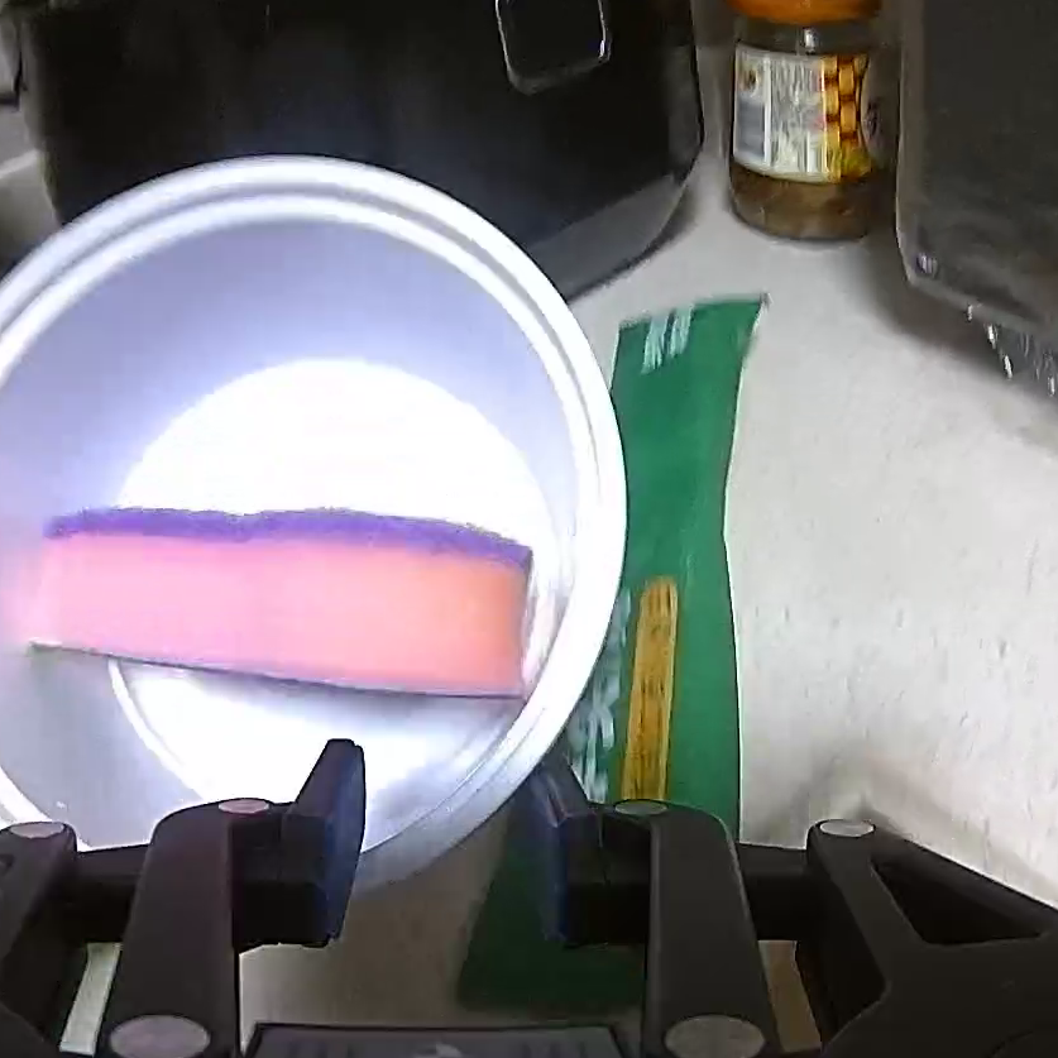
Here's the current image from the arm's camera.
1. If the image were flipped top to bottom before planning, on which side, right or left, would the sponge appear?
Left.
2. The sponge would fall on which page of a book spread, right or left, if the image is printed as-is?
Left.
